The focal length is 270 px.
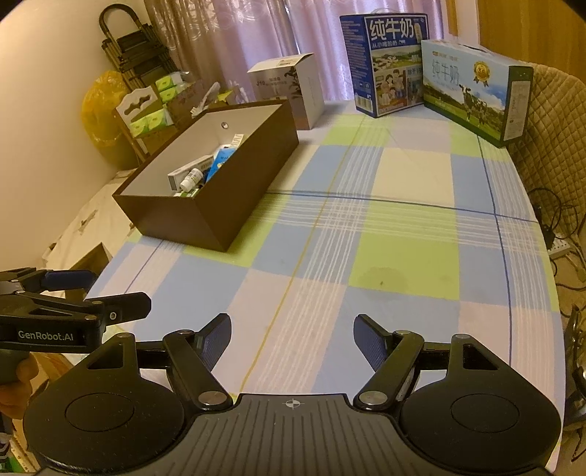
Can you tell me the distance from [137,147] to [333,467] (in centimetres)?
166.6

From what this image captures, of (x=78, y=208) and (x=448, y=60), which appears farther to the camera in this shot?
(x=78, y=208)

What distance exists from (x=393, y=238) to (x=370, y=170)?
0.17 m

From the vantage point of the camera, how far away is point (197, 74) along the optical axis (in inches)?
61.85

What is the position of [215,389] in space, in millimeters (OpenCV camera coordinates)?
(-19, 34, 60)

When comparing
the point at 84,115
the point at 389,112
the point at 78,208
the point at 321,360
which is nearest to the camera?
the point at 321,360

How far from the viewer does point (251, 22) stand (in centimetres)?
118.6

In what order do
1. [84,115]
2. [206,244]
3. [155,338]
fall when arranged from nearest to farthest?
1. [155,338]
2. [206,244]
3. [84,115]

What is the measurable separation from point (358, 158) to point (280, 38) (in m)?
1.30

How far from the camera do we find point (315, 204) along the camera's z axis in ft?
1.47

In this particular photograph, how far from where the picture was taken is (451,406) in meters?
0.05

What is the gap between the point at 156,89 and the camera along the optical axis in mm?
1290

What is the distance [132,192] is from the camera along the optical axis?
0.46m

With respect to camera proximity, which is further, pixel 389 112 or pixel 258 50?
pixel 258 50

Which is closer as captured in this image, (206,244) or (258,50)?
(206,244)

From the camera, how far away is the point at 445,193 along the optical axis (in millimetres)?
397

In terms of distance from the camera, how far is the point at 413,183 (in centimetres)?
42.9

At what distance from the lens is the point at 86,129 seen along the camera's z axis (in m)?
1.18

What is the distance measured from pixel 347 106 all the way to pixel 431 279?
0.58 m

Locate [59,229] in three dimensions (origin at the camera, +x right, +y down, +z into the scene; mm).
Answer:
(-1429, -142, 1221)

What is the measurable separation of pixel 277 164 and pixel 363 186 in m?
0.17

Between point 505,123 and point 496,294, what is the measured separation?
0.40m

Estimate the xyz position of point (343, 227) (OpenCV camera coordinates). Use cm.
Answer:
(7.5, -3.8, 40.2)
